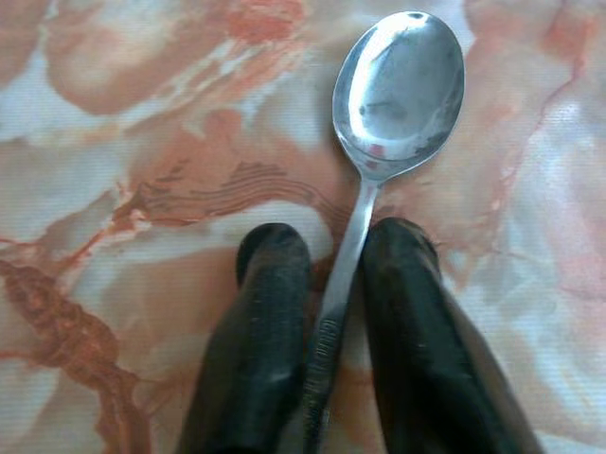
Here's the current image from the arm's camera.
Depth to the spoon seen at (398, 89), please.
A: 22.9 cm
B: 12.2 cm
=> B
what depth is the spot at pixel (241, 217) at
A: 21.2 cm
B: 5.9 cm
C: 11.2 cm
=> C
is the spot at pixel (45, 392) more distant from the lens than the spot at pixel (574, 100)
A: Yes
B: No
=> B
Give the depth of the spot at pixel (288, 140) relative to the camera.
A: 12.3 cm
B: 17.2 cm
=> A
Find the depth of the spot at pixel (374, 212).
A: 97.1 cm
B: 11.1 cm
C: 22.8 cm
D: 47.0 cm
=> B
